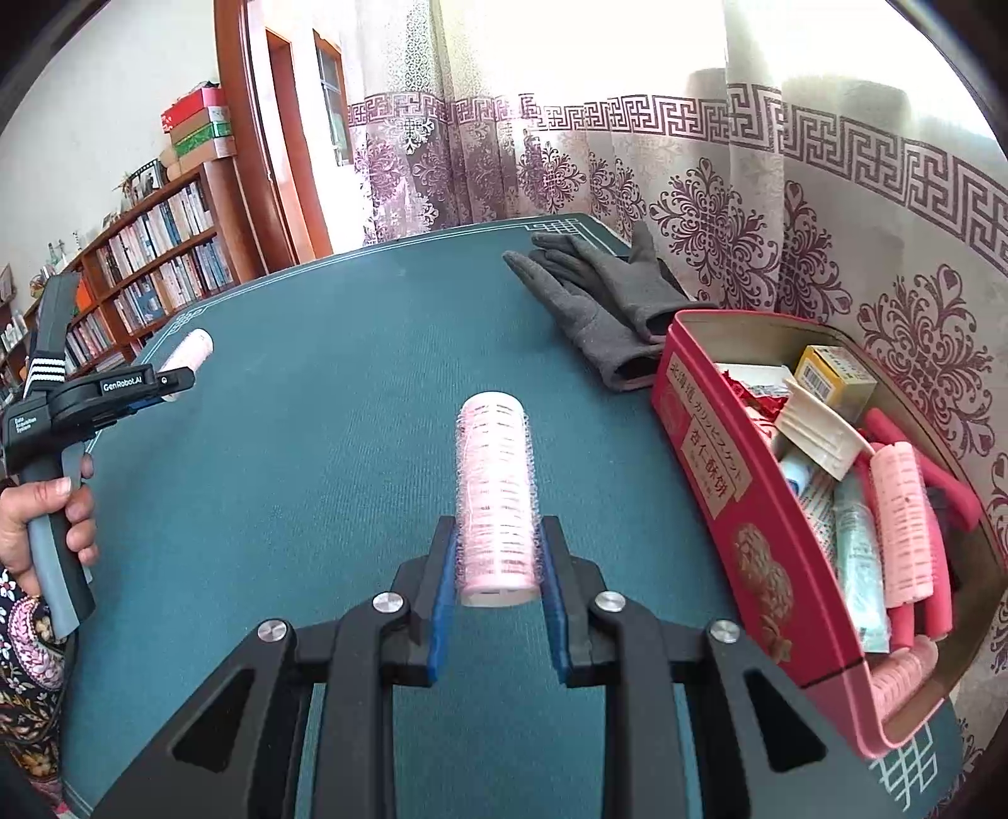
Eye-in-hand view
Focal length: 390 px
Depth to the yellow box at x=820, y=373, please. A rough figure will do.
19 cm

Distance from the yellow box at x=820, y=373 to the red box at x=785, y=589? A rough figure will do.
18 cm

Would the pink roller at x=498, y=516 go between two walls 1 cm apart? (yes/no)
no

